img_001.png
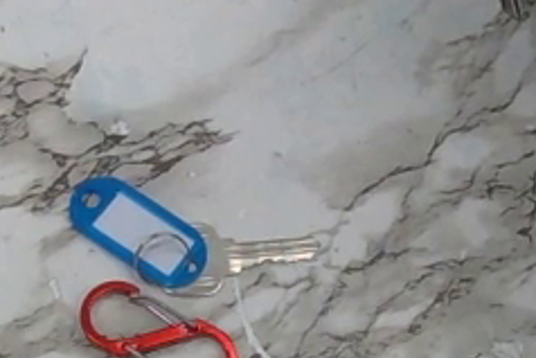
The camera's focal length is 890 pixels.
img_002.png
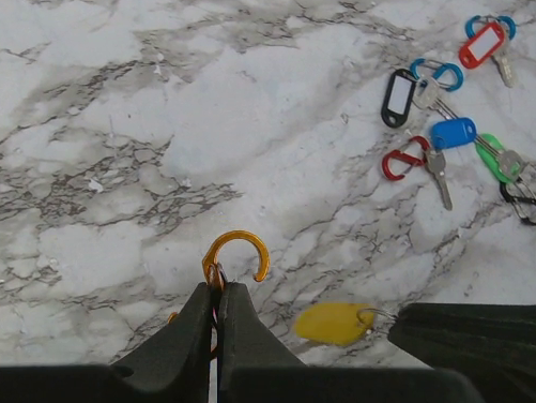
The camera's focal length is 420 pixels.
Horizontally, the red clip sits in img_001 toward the left.
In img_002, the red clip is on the right.
